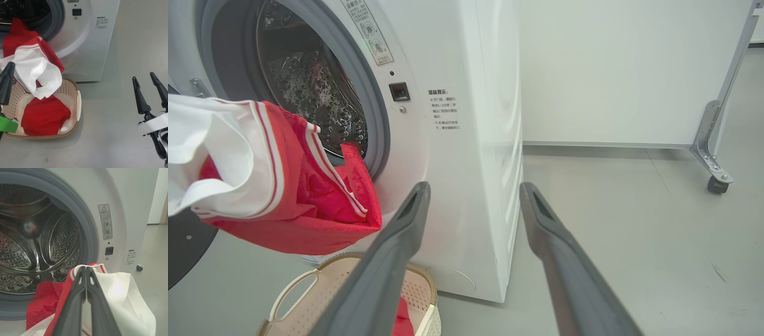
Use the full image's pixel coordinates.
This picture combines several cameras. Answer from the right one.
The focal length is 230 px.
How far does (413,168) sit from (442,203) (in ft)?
0.21

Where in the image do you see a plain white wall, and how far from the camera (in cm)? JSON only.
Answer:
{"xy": [634, 70], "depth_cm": 69.9}

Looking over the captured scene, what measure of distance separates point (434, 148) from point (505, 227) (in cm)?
25.5

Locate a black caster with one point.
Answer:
(718, 184)

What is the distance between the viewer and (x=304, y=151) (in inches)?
10.07

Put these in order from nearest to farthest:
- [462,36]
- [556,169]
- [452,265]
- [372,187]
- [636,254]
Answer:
[462,36] < [372,187] < [452,265] < [636,254] < [556,169]

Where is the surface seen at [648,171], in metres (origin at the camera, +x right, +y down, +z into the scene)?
(0.658, -0.049, 0.783)

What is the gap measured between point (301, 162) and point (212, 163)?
7.4 cm

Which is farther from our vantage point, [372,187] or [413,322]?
[413,322]

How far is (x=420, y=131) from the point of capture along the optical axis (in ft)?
0.93

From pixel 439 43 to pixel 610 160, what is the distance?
2.967 ft

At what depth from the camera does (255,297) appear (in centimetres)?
60.1

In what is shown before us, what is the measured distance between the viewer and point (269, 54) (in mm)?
381

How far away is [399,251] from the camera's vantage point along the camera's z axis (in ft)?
0.26

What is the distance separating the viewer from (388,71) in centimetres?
25.9

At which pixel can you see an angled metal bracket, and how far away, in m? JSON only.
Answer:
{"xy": [707, 136], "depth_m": 0.731}

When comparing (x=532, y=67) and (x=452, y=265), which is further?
(x=532, y=67)

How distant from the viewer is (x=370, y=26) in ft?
0.77

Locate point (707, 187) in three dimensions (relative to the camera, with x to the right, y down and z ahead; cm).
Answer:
(76.1, 0.7, 66.6)

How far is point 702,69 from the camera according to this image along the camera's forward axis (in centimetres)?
64.0
